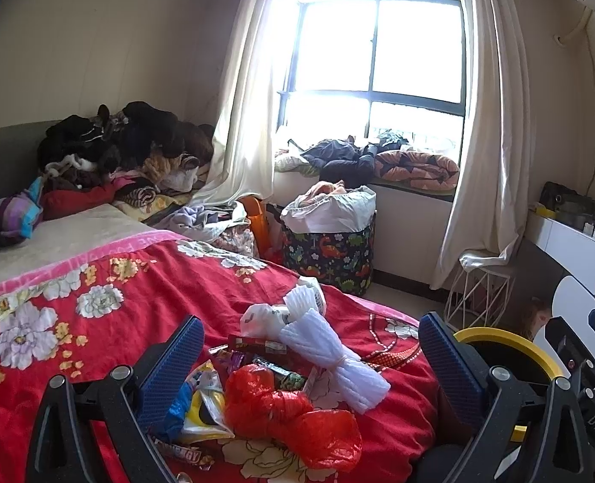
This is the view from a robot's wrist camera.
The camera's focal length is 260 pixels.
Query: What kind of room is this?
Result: It is a cluttered bedroom.
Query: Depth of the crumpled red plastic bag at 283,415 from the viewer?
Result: 202 millimeters.
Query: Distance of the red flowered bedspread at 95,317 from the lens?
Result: 344 millimeters.
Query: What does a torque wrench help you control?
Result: How tightly a bolt is turned
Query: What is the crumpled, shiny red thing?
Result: It looks like a crumpled red plastic bag.
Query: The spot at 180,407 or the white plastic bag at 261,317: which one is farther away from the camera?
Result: The white plastic bag.
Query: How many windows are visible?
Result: Just one
